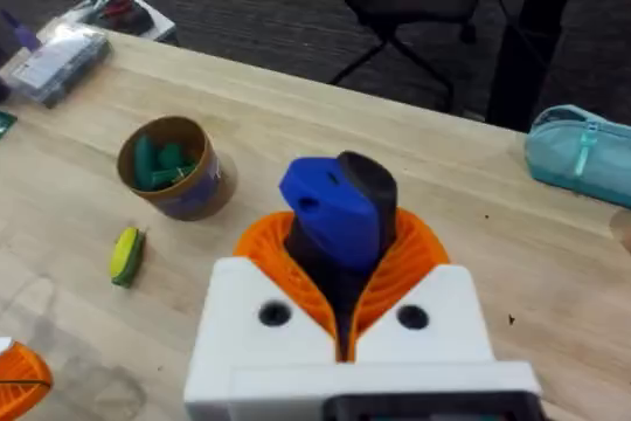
What distance is the bucket from the camera at? Reply in plain English.

Roughly 0.678 m.

the depth at the teal pouch? Reply in plain English.

Roughly 0.544 m from the viewpoint.

The corn length? Reply in plain English.

About 0.091 m.

